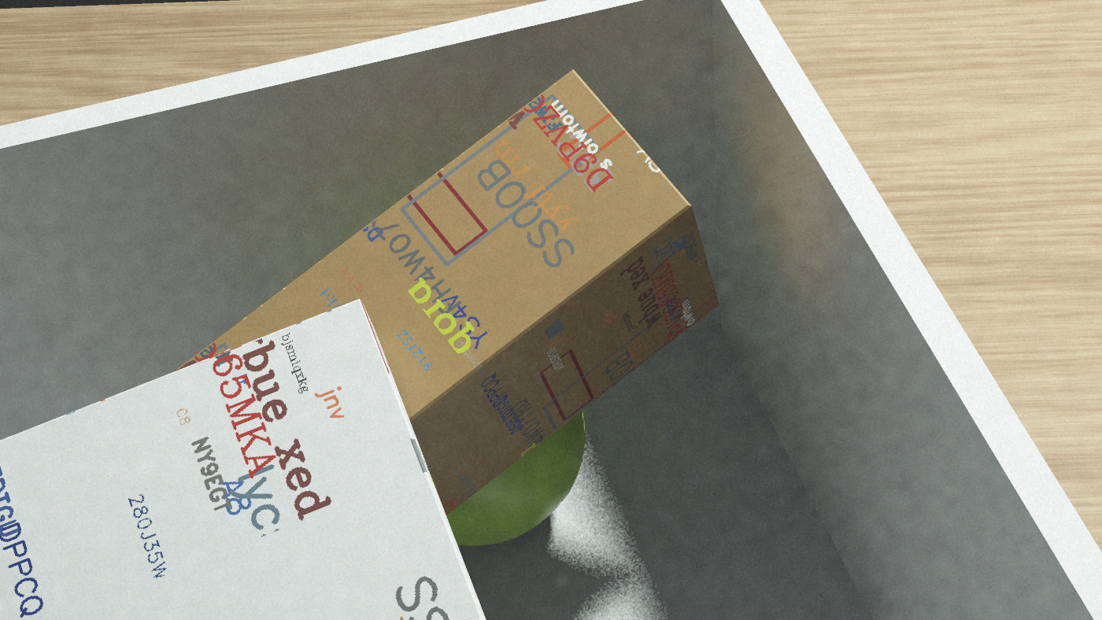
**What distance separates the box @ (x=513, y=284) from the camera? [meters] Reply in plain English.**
Roughly 0.814 metres from the viewpoint.

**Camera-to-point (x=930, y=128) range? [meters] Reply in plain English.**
1.123 metres, roughly.

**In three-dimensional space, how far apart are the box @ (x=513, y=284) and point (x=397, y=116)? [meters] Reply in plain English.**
Roughly 0.131 metres.

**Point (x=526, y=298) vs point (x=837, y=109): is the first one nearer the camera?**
yes

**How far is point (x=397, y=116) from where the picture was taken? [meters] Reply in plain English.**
Around 0.921 metres.

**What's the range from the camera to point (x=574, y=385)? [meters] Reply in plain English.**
Looks like 0.872 metres.

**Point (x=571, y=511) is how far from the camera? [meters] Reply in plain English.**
Its depth is about 0.967 metres.

